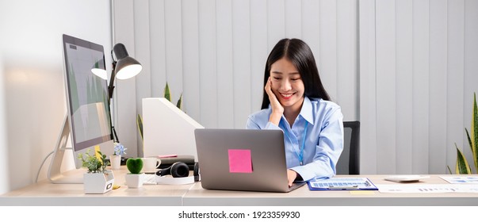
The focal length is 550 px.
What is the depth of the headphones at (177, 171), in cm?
225.8
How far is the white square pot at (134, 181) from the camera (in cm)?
214.3
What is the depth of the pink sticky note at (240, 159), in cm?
192.5
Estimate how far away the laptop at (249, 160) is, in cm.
193.1
